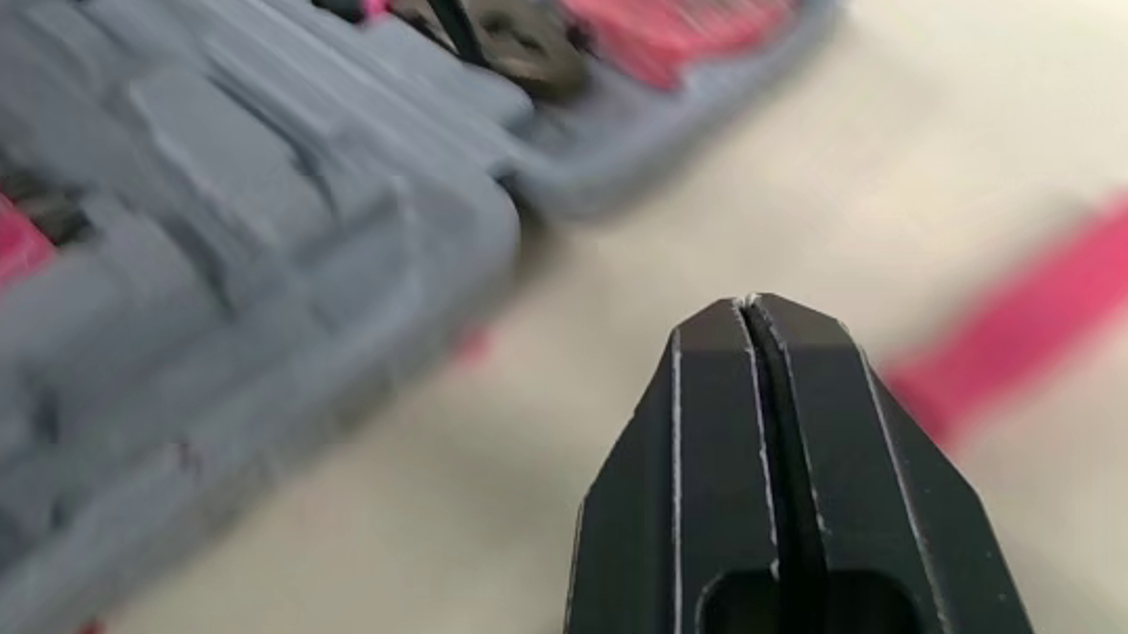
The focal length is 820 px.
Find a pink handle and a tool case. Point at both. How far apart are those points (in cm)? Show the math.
Pink handle: at (1064, 298), depth ≈ 16.4 cm
Tool case: at (300, 183), depth ≈ 17.0 cm
Offset in the image plane ≈ 15.9 cm
Depth offset = 17.0 - 16.4 = 0.6 cm
Distance = √(offset in the image plane² + depth offset²) = √(15.9² + 0.6²) = 15.9 cm
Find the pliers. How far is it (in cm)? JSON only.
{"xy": [764, 453], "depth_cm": 6.5}
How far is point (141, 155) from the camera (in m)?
0.181
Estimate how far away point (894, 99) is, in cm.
23.3
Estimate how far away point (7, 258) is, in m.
0.151
